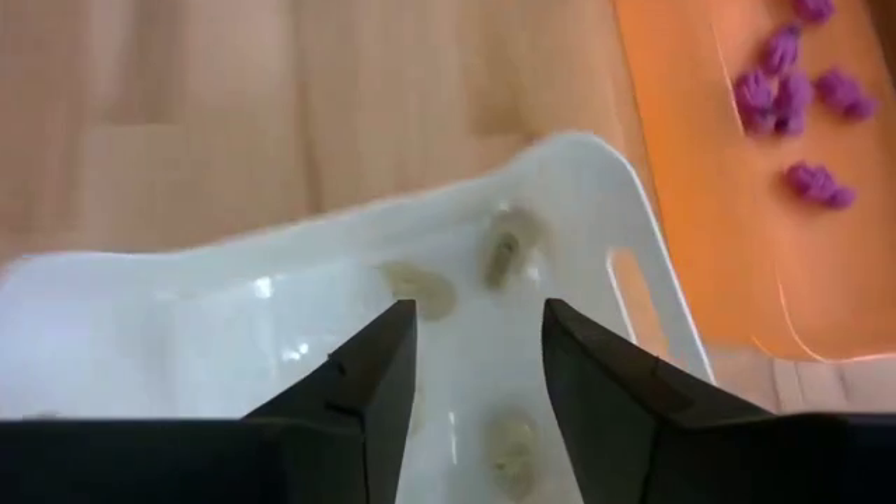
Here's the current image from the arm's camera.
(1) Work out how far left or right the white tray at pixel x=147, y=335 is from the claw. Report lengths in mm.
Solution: left 128 millimeters
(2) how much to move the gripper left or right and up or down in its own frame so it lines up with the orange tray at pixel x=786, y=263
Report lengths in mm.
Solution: right 171 millimeters and down 37 millimeters
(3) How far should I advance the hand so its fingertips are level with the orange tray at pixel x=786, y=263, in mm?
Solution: approx. 127 millimeters
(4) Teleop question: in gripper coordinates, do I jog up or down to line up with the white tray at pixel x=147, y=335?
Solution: down
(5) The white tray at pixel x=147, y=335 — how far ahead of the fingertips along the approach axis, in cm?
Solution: approx. 6 centimeters
